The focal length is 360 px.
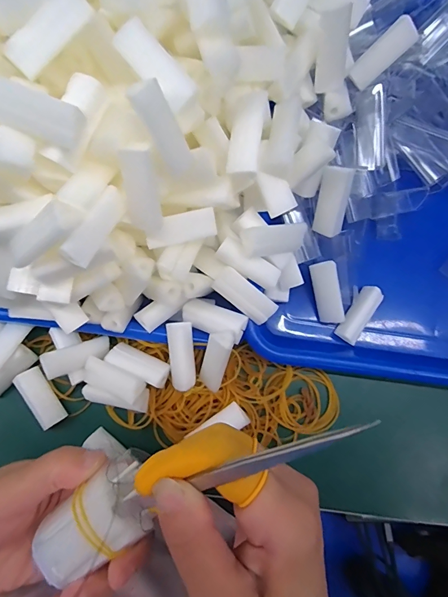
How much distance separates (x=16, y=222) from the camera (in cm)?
19.0

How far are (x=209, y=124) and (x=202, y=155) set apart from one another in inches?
0.84

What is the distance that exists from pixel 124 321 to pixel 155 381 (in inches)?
1.87

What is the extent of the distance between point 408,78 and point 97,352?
32.5 centimetres

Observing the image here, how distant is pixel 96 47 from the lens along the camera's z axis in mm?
197

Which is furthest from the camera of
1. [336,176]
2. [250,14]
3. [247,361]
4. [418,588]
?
[418,588]

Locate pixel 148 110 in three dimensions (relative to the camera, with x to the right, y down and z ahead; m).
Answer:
(-0.037, -0.092, 0.176)

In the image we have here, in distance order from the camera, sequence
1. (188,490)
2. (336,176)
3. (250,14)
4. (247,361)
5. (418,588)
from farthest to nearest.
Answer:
1. (418,588)
2. (247,361)
3. (336,176)
4. (250,14)
5. (188,490)

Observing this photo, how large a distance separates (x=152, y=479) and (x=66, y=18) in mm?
215

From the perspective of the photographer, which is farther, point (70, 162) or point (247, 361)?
point (247, 361)

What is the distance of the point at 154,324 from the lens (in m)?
0.260

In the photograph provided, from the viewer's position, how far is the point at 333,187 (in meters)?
0.244

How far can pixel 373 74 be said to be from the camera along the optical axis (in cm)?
25.5

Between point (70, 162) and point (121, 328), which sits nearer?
point (70, 162)

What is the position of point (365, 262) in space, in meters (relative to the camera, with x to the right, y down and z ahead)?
(0.116, -0.029, 0.294)

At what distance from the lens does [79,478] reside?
0.608 ft

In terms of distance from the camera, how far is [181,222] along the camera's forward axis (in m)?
0.225

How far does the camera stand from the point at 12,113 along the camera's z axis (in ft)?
0.555

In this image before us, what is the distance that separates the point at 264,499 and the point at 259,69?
0.760 ft

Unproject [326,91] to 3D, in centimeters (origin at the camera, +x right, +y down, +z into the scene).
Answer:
(6.9, -13.9, 24.3)

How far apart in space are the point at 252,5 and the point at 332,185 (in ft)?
0.370

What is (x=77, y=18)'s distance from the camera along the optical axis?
17.1 centimetres
